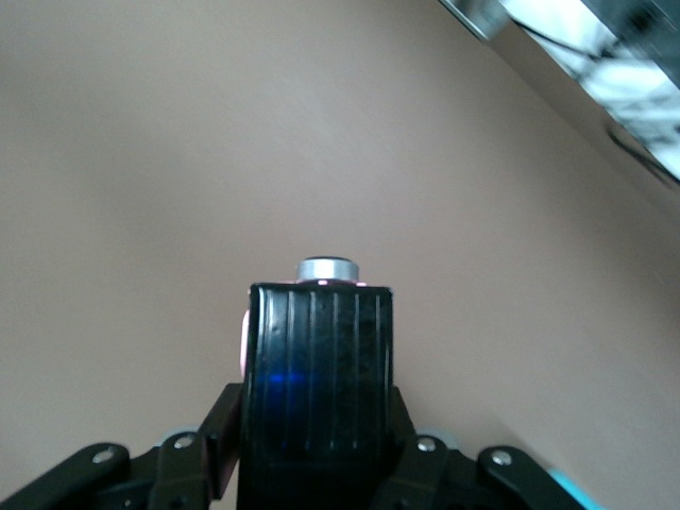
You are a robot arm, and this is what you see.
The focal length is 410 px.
Need depth of the spot at [660, 308] from the camera. Give it in cm. 45.1
how far apart the spot at [81, 477] and the spot at [111, 223]
Give it in cm. 45.5
Say whether the spot at [111, 223] sits closer to the lens than the spot at [360, 454] does. (yes/no) no
How far off is the spot at [81, 49] from whoever took this picture (cm)? 49.7
